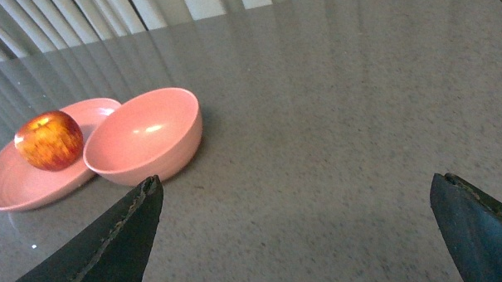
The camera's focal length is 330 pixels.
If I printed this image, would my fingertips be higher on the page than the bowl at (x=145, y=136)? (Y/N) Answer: N
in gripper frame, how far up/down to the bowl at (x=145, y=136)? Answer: down 17.1 cm
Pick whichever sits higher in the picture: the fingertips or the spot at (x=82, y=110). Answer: the spot at (x=82, y=110)
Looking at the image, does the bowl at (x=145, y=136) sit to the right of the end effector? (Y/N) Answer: N
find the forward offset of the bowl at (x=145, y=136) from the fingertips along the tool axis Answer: 26.8 cm
